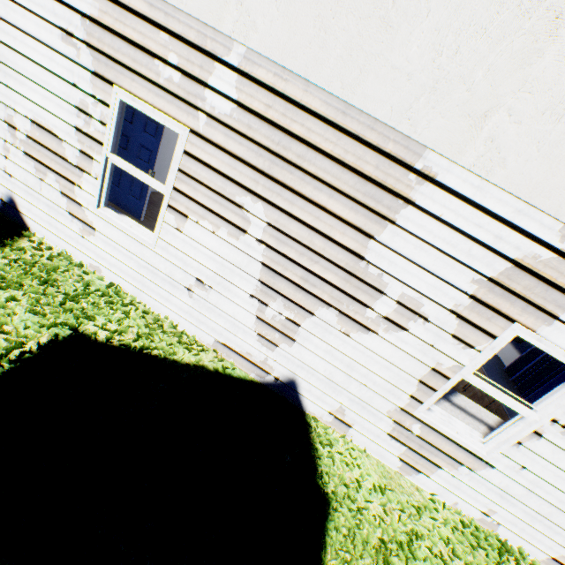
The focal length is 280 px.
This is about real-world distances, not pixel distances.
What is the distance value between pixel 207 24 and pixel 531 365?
765 centimetres

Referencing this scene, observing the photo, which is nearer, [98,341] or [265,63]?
[265,63]

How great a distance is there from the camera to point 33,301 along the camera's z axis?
132 inches

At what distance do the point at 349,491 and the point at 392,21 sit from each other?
15.5 feet

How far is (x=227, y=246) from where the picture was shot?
11.5ft

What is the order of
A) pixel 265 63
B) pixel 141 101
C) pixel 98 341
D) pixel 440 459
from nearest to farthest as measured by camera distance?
1. pixel 265 63
2. pixel 141 101
3. pixel 98 341
4. pixel 440 459

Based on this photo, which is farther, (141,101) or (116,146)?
(116,146)

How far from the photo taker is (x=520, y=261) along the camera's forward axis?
8.71 feet

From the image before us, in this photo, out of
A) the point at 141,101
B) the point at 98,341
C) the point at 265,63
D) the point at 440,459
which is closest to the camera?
the point at 265,63

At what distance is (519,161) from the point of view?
241 cm

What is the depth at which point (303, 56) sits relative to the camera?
259cm

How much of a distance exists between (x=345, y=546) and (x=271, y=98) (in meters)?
4.51

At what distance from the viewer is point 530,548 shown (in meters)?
3.75

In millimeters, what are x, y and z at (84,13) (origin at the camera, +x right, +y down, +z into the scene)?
(-2125, -2883, 3029)

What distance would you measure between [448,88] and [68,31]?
13.2ft

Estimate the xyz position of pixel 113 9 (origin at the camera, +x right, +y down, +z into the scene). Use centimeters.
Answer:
(-175, -283, 293)

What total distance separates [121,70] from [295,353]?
12.7 ft

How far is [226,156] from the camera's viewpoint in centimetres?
312

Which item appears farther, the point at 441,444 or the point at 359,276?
the point at 441,444

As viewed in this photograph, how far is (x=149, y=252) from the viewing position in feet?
12.7

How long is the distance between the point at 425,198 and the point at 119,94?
3.52 metres

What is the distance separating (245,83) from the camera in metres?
2.81

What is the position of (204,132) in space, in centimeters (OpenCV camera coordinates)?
(-86, -164, 310)
